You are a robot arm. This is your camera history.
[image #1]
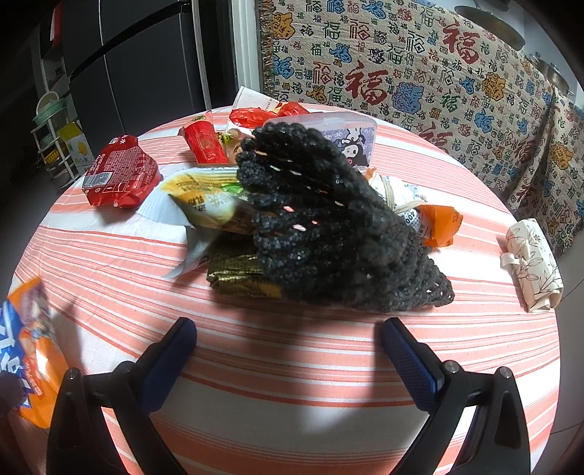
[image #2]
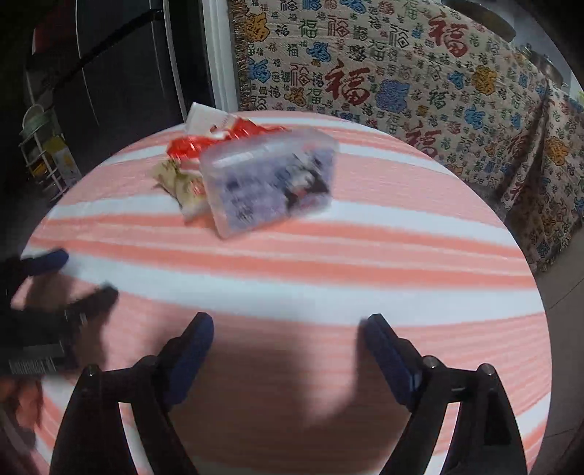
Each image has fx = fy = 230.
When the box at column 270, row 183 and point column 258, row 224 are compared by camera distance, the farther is point column 258, row 224.
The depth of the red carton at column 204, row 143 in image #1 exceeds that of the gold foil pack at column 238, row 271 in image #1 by 7 cm.
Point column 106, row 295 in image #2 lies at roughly 12 cm from the camera.
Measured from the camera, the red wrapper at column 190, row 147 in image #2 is 14 cm away.
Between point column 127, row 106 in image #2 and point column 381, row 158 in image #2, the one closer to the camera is point column 381, row 158 in image #2.
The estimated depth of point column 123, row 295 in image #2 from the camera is 12 cm.
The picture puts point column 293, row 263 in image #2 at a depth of 14 cm.
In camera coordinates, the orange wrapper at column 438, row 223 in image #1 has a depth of 11 cm.
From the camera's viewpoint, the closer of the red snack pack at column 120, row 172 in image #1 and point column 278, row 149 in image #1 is point column 278, row 149 in image #1.
